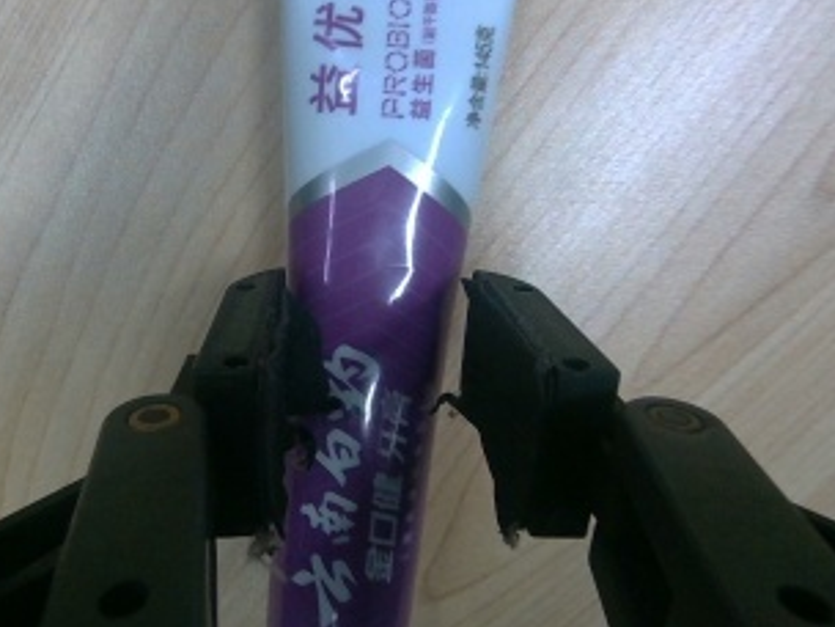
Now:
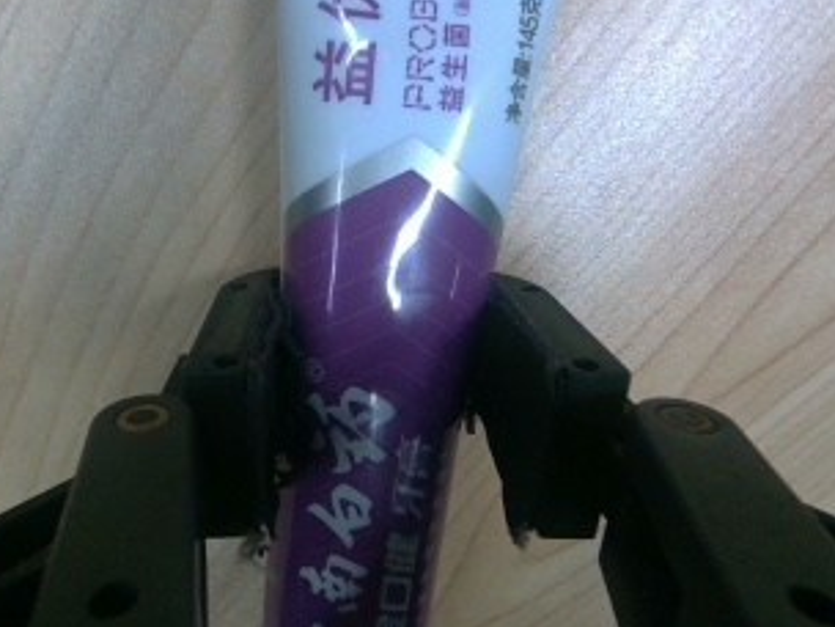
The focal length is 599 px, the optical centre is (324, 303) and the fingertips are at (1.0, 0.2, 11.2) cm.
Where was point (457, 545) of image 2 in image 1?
[447, 505]
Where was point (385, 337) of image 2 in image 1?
[372, 303]
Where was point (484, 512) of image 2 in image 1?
[470, 475]
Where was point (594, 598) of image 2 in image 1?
[580, 580]
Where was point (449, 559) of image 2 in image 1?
[440, 518]
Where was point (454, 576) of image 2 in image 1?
[446, 535]
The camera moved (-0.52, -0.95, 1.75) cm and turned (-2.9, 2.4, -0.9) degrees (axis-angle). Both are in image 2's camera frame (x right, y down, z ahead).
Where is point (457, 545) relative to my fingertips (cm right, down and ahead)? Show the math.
Match in image 1: (447, 505)
Lens distortion: small
With the camera's turn undone = (447, 505) rotated by (2.9, -2.4, 0.9) degrees = (416, 472)
Parallax in y = 472 - 545 = -73 px
Pixels from centre = 472 - 303 = 169 px
Depth = (focal length * move down - pixels from centre * move ahead) / parallax = (599 * (-0.95) - 169 * 1.75) / (-73) = (-569.05 - 295.75) / (-73) = -864.8 / (-73) = 11.8 cm
Right of the camera = (x - centre x) * depth / focal length = (457 - 324) * 11.8 / 599 = 2.6 cm
Down from the camera = (y - centre y) * depth / focal length = (545 - 303) * 11.8 / 599 = 4.8 cm
From the fingertips = (right, down, depth) - fingertips = (2.6, 4.8, 11.8) - (1.0, 0.2, 11.2) = (1.6, 4.6, 0.6) cm
Between the fingers? no
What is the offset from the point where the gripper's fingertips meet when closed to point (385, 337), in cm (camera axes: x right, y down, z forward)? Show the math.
Match in image 1: (372, 303)
Lens distortion: small
With the camera's turn undone = (372, 303) rotated by (2.9, -2.4, 0.9) degrees = (347, 273)
Parallax in y = 273 - 337 = -64 px
Pixels from centre = 273 - 303 = -30 px
Depth = (focal length * move down - pixels from centre * move ahead) / parallax = (599 * (-0.95) - (-30) * 1.75) / (-64) = (-569.05 - (-52.5)) / (-64) = -516.55 / (-64) = 8.1 cm
Right of the camera = (x - centre x) * depth / focal length = (385 - 324) * 8.1 / 599 = 0.8 cm
Down from the camera = (y - centre y) * depth / focal length = (337 - 303) * 8.1 / 599 = 0.5 cm
From the fingertips = (right, down, depth) - fingertips = (0.8, 0.5, 8.1) - (1.0, 0.2, 11.2) = (-0.2, 0.3, -3.1) cm
Between the fingers? maybe
